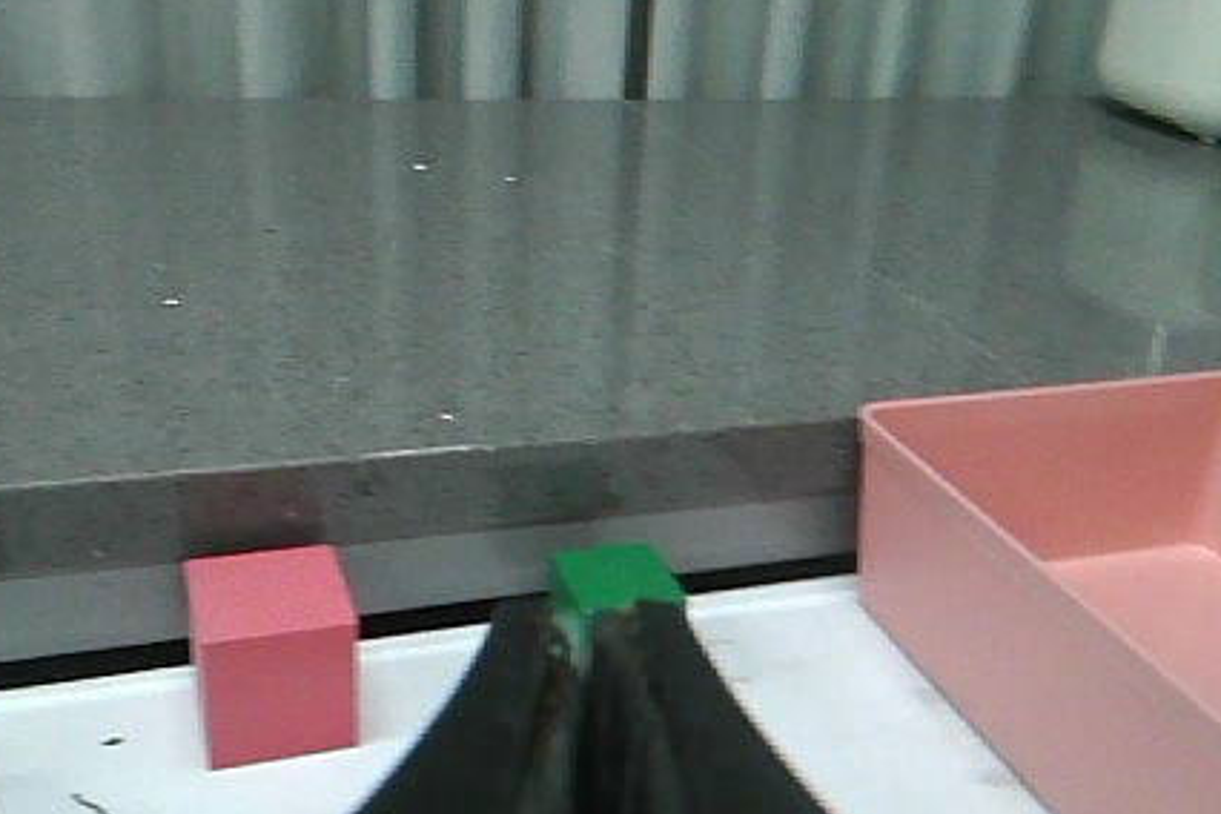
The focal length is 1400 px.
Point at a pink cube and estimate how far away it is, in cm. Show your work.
Pixel: (273, 620)
Opposite edges: (265, 551), (290, 755)
Size in pixels = sqrt((290 - 265)**2 + (755 - 551)**2) = 206 px
Physical size ~ 8.4 cm
Depth = focal length * physical size / size in pixels = 1400 * 8.4 / 206 = 57.1 cm
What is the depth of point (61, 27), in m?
1.098
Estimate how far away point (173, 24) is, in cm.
115.3
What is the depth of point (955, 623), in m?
0.609
